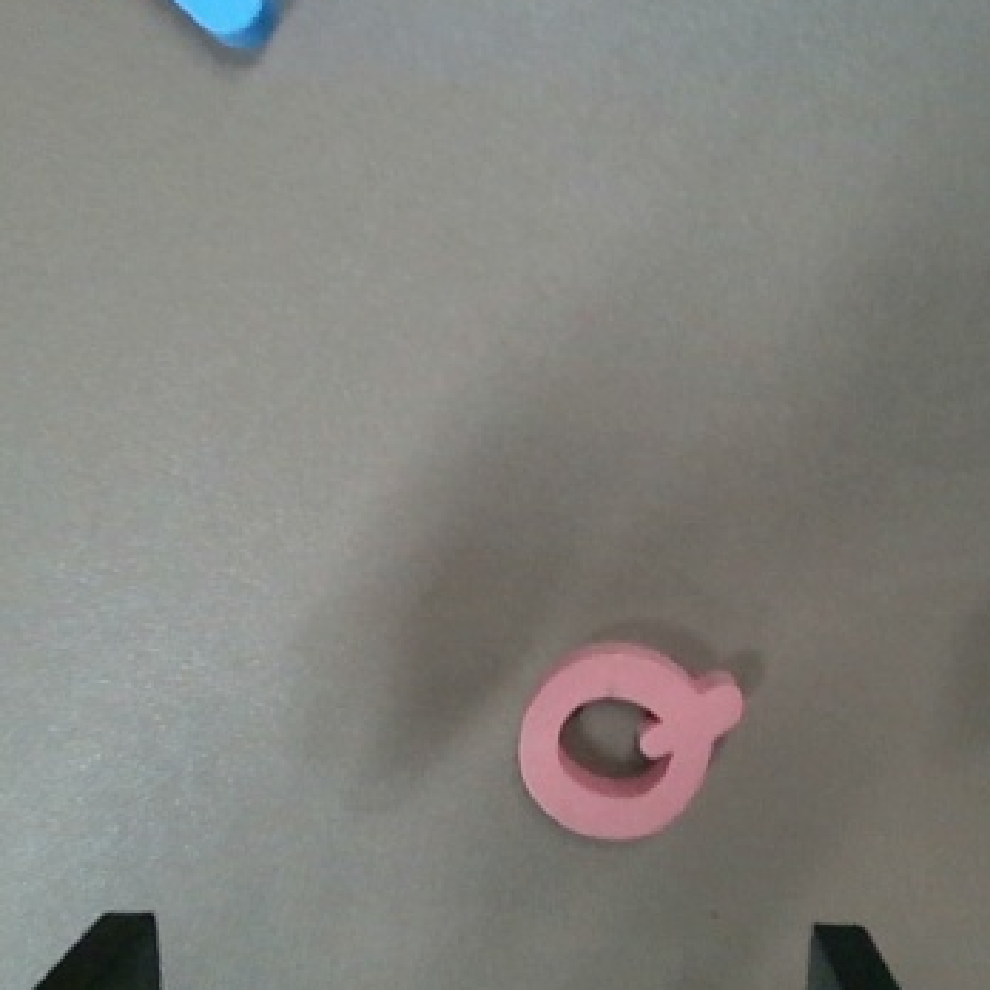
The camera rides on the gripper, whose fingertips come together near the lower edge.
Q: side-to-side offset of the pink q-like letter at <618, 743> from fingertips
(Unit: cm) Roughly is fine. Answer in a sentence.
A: The TCP must translate sideways to align with the pink q-like letter at <618, 743>, by 2 cm to the right.
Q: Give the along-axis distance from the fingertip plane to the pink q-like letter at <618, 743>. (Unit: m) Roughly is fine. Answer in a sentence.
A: In the gripper's forward direction, the gap from the tips to the pink q-like letter at <618, 743> measures 0.03 m.
